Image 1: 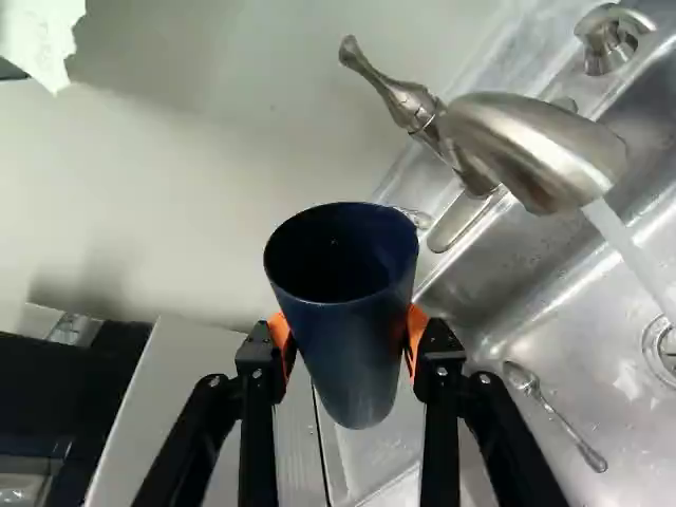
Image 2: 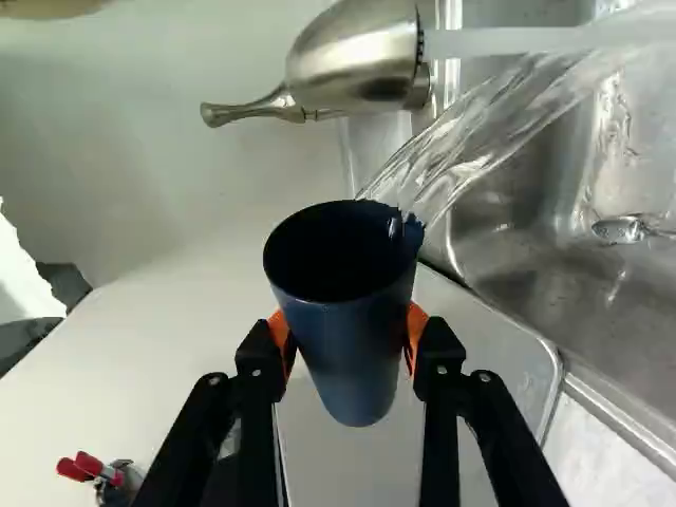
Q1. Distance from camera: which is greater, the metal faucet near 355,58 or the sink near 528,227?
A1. sink

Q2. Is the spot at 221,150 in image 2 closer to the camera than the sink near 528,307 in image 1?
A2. Yep

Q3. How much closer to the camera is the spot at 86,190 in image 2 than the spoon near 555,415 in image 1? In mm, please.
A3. 50

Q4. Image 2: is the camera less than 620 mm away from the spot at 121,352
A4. Yep

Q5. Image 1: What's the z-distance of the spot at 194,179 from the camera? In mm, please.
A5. 379

